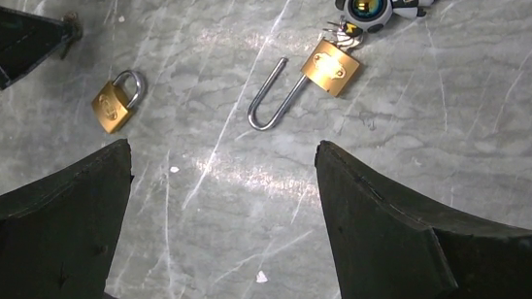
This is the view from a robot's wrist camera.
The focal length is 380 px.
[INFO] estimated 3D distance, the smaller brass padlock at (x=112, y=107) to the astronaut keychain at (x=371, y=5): 226 mm.
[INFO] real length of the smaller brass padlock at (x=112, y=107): 57 mm.
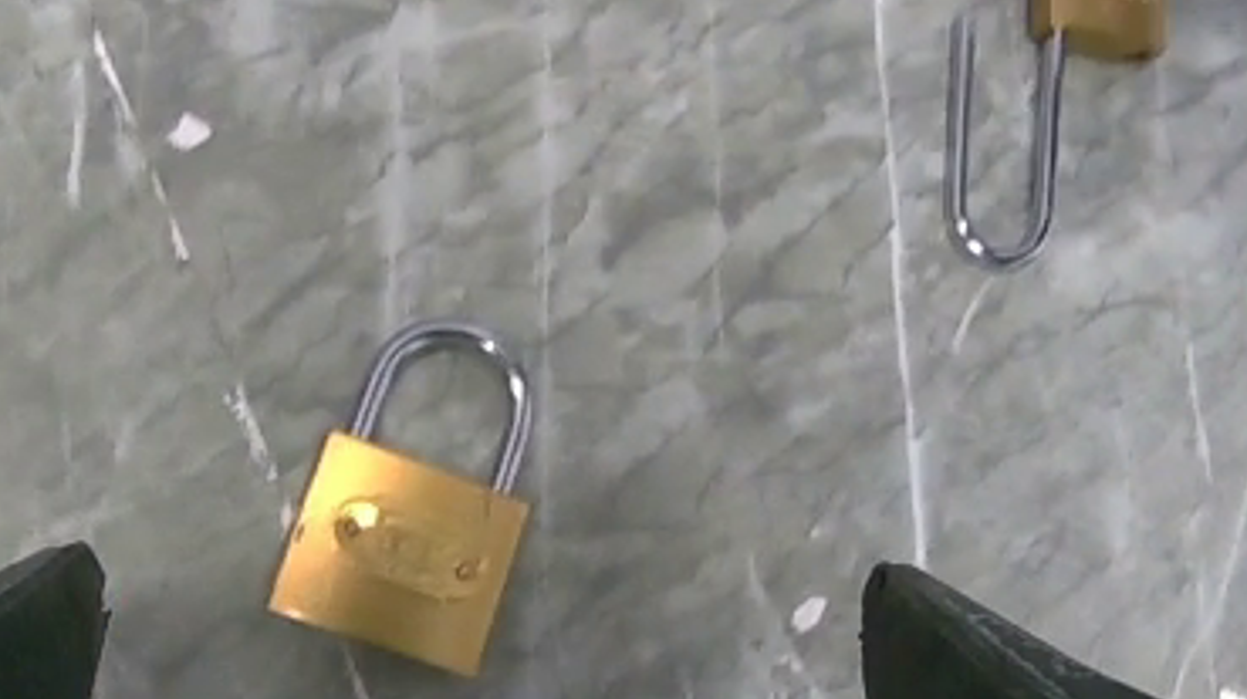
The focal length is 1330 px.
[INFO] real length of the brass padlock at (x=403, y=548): 59 mm.
